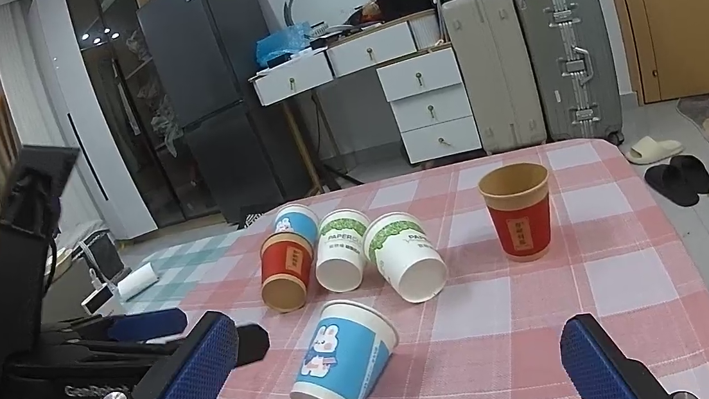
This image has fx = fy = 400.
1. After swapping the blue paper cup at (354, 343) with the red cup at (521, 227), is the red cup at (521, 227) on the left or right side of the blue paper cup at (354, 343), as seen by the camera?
Left.
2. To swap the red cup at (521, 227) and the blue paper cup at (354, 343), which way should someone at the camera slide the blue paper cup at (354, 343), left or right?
Right.
